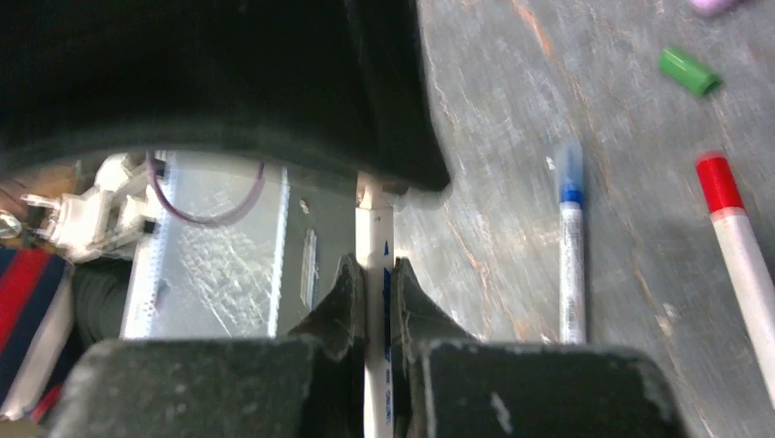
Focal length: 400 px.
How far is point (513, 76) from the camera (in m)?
0.283
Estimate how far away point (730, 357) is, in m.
0.178
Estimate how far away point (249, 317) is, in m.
0.436
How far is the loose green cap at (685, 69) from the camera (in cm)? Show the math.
Physical size ~ 3.3 cm
Edge pixels: (661, 52), (714, 90)
Size in the image = sqrt((714 - 661)**2 + (90 - 52)**2) = 65 px
Depth = focal length * physical size / size in the image = 400 * 3.3 / 65 = 20.3 cm
